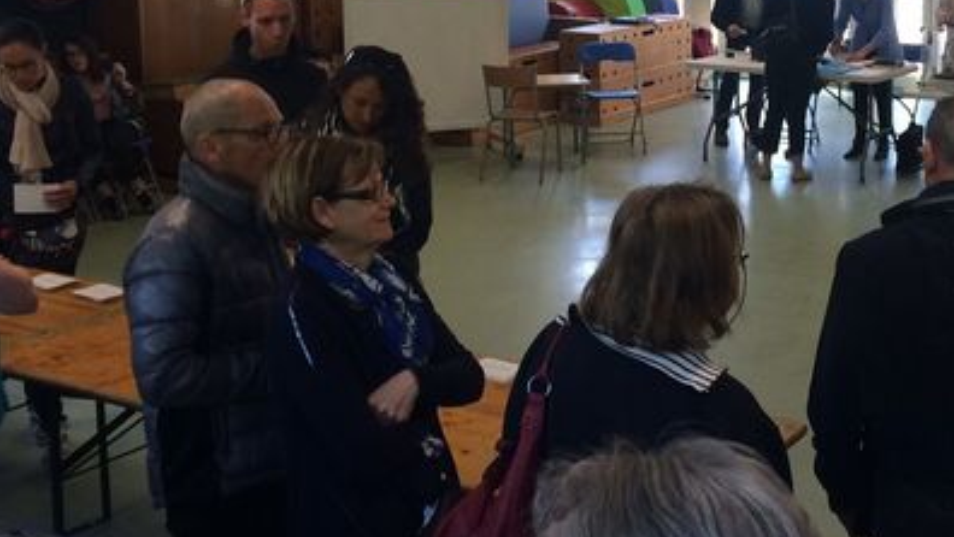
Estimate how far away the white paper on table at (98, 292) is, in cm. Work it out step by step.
Opposite edges: (72, 293), (122, 289)
True span ~ 15.5 cm
Span in pixels = sqrt((122 - 72)**2 + (293 - 289)**2) = 50 px
Focal length ~ 1490 px
Distance = focal length * true span / span in pixels = 1490 * 15.5 / 50 = 461.9 cm
